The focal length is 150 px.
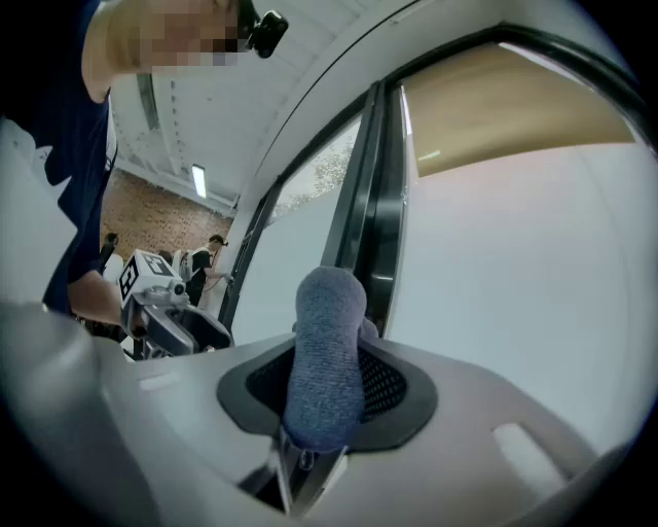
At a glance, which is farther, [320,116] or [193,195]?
[193,195]

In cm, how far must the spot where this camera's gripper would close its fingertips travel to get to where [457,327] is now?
21.9

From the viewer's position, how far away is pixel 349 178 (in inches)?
17.45

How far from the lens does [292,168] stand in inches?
64.08

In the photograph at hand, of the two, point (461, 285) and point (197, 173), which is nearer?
point (461, 285)

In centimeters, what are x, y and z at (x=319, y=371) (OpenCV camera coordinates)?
(-0.5, 5.5, 6.6)

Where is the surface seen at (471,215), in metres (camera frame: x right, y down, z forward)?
(0.248, -0.075, 0.210)

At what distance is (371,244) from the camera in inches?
13.60

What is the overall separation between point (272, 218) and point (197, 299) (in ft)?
5.043

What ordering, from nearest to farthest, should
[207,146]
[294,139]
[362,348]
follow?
[362,348]
[294,139]
[207,146]

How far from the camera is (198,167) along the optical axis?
1.662 meters

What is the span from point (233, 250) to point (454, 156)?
9.365 ft

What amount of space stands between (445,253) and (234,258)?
279.5 centimetres

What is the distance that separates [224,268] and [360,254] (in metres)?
2.708

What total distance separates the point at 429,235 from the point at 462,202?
91 millimetres

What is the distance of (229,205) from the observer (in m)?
3.251

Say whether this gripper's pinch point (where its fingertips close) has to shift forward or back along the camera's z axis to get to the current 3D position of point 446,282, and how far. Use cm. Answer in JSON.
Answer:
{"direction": "forward", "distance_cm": 11.1}

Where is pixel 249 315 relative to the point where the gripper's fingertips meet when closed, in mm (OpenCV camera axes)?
(-621, 398, 1003)

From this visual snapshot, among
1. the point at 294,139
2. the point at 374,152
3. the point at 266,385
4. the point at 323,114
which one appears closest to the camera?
the point at 266,385

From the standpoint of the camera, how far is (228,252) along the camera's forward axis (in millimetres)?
2358

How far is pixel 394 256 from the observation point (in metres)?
0.298

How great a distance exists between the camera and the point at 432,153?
0.946 ft

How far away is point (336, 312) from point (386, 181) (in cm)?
40.2

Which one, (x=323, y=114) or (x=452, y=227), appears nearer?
(x=452, y=227)

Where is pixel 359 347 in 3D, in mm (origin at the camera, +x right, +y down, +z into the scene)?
(17, 50, 80)

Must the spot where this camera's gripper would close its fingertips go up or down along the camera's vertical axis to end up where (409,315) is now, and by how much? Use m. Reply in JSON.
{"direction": "down", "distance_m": 0.047}

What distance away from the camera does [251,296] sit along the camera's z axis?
1.202 metres
